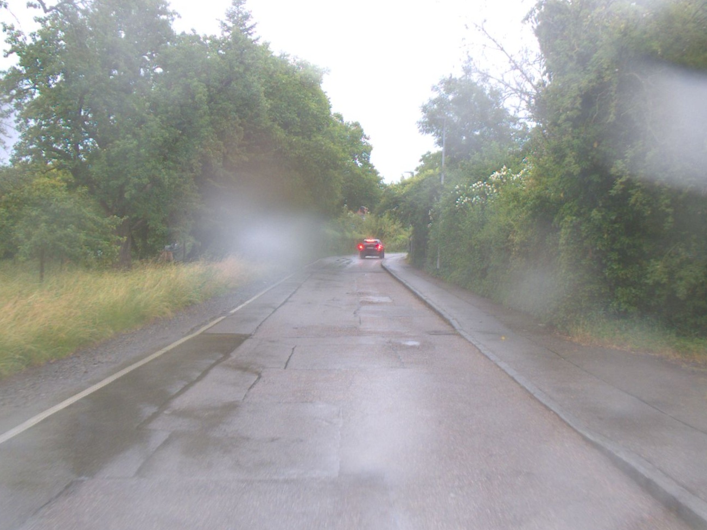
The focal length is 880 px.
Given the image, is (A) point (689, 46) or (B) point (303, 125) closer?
(A) point (689, 46)

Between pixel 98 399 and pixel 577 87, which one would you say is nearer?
pixel 98 399

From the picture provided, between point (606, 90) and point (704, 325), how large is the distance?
405 cm

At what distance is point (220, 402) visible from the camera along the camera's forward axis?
8696 millimetres

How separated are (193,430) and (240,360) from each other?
437 cm

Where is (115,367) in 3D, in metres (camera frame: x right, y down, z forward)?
(-3.03, 1.24, 11.28)

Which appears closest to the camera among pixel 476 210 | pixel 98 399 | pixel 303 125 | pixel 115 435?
pixel 115 435

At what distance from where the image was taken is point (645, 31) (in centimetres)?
1222

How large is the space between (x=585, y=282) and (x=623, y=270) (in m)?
0.72

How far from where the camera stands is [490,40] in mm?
15630

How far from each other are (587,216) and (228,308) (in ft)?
31.1

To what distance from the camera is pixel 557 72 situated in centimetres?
1399

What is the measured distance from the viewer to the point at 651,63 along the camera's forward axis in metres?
13.5

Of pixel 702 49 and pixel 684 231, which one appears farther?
pixel 684 231

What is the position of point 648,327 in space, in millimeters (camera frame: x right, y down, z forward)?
(4730, 958, 13954)

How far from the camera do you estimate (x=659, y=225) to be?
14277 millimetres

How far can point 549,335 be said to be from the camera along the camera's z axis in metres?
14.4

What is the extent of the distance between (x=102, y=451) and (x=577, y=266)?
10.1m

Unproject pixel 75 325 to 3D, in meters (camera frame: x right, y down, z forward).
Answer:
(-4.20, 0.87, 13.36)

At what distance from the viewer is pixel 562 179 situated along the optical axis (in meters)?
15.4

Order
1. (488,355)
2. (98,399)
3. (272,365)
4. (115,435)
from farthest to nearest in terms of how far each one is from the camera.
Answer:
(488,355), (272,365), (98,399), (115,435)

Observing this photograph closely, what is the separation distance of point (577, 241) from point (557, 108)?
234 centimetres

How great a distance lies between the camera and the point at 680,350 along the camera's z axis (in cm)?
1293
